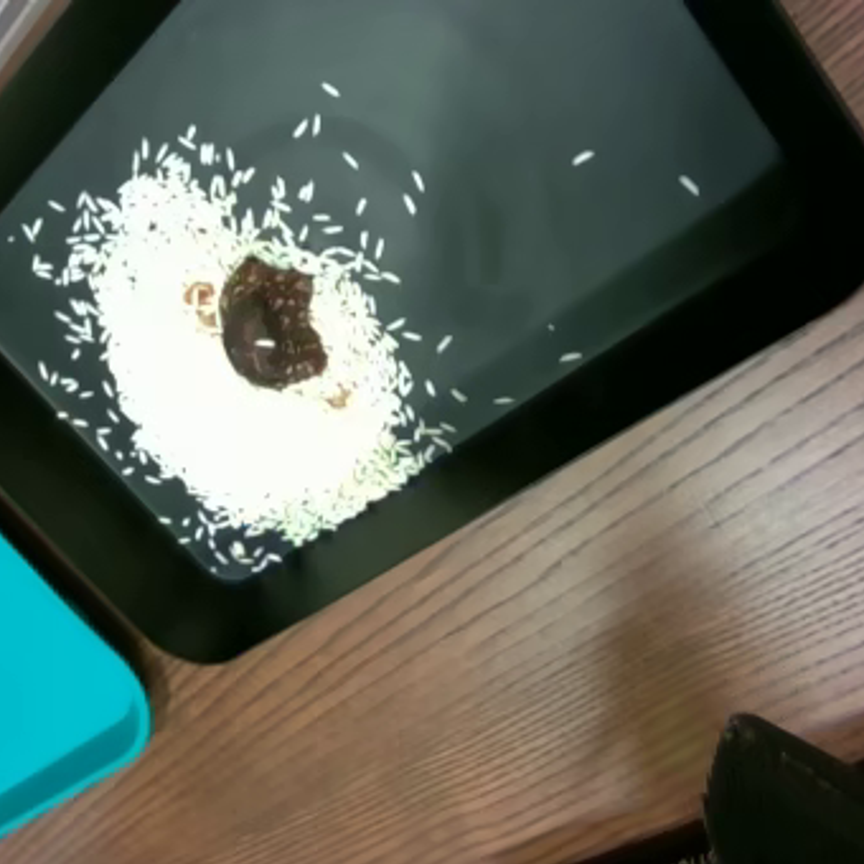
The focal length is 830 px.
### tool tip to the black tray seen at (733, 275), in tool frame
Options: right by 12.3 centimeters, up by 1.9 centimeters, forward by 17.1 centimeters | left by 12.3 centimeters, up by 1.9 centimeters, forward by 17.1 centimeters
right by 12.3 centimeters, up by 1.9 centimeters, forward by 17.1 centimeters

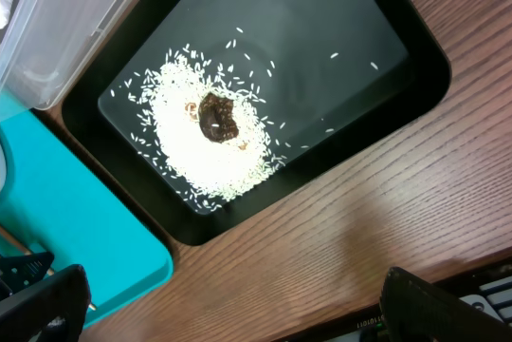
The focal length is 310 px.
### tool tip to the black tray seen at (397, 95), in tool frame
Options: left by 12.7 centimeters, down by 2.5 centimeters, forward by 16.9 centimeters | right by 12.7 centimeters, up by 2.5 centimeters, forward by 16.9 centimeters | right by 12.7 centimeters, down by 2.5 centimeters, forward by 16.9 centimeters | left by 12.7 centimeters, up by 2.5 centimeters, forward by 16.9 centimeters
right by 12.7 centimeters, up by 2.5 centimeters, forward by 16.9 centimeters

